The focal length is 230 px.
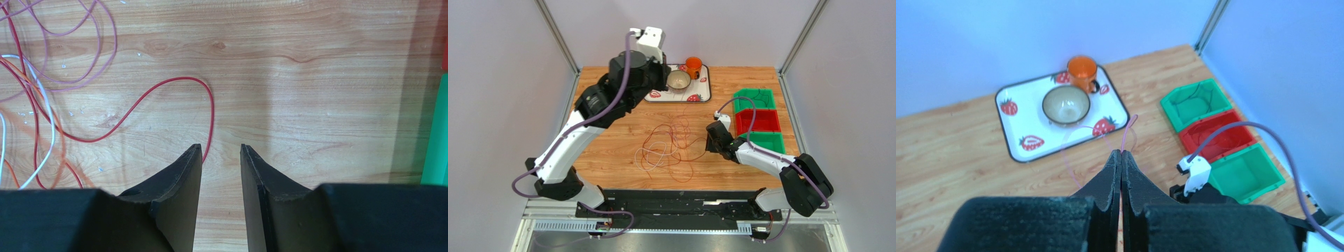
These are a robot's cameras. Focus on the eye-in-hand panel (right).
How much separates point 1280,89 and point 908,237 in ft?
3.437

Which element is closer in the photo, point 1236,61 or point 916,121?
point 916,121

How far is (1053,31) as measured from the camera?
607 mm

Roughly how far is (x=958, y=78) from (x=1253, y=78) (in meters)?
0.906

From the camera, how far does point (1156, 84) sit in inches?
31.13

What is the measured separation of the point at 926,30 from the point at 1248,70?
903 millimetres

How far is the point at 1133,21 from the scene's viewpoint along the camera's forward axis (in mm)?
693

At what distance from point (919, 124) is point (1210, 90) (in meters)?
0.860

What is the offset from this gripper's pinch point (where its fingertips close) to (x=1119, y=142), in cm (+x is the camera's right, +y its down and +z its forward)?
(-1.0, 2.6, 51.9)

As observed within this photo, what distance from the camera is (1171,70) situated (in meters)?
0.830

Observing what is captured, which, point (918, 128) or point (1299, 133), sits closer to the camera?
point (918, 128)

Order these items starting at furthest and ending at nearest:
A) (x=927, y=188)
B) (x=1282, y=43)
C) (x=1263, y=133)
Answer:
(x=1263, y=133)
(x=1282, y=43)
(x=927, y=188)

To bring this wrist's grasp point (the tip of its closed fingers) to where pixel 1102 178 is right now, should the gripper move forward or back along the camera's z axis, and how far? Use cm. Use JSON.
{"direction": "back", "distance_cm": 5.5}

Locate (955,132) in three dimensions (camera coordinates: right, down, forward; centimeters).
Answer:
(-46.6, 1.2, 62.4)

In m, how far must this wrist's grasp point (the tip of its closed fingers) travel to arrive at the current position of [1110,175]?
0.051

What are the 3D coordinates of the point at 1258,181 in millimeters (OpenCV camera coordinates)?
(396, 156, 656)

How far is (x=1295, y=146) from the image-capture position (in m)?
0.711

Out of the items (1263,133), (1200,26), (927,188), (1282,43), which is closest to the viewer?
(927,188)

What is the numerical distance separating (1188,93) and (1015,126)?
536 millimetres

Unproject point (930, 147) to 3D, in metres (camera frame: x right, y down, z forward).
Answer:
(-0.512, 0.053, 0.596)

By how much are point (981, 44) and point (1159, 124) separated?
0.525 metres

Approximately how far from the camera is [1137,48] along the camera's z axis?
809 millimetres

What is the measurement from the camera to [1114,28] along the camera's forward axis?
68.8 cm

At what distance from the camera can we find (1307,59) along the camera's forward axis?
0.605 meters

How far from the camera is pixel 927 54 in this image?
0.518 metres

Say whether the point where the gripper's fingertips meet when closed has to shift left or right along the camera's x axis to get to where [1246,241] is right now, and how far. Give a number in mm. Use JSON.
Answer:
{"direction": "right", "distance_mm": 17}

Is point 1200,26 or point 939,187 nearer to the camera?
point 939,187
